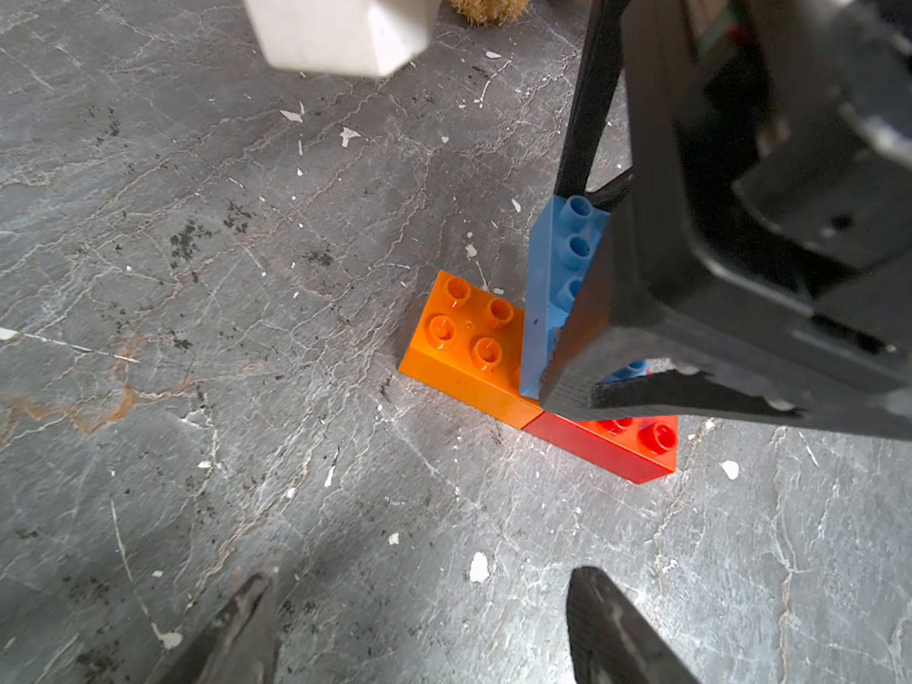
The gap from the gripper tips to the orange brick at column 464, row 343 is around 7.9 cm.
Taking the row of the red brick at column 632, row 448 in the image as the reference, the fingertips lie below it.
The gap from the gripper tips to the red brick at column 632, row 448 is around 9.4 cm.
